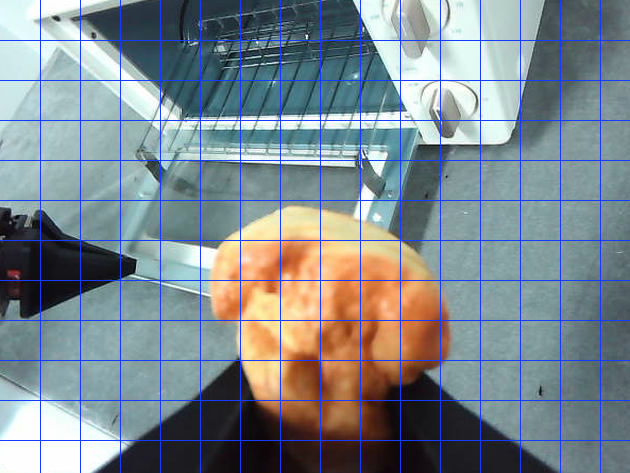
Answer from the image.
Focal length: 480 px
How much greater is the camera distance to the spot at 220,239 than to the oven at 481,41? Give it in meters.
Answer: 0.211m.
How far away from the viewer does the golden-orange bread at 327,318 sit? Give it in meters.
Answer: 0.082m.
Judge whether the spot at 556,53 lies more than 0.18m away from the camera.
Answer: Yes.
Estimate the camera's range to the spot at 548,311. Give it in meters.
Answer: 0.305m.
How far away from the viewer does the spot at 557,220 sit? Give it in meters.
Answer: 0.326m.
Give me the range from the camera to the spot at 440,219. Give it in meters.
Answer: 0.369m.
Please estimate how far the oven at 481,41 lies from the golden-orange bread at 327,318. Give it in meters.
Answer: 0.235m.
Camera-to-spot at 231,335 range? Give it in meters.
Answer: 0.416m.
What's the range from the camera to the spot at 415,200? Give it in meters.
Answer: 0.388m.
